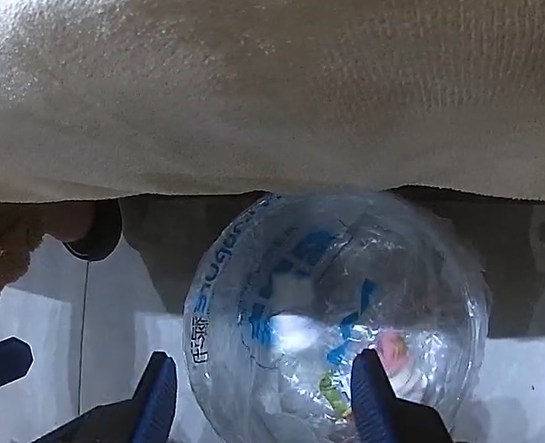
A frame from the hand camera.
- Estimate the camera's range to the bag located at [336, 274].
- 50.2 cm
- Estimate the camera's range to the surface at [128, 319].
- 62.0 cm
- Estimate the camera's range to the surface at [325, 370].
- 49.0 cm
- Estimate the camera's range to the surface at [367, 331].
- 47.3 cm
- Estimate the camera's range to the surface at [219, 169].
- 19.8 cm
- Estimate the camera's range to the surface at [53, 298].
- 67.8 cm
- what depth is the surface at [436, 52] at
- 10.1 cm
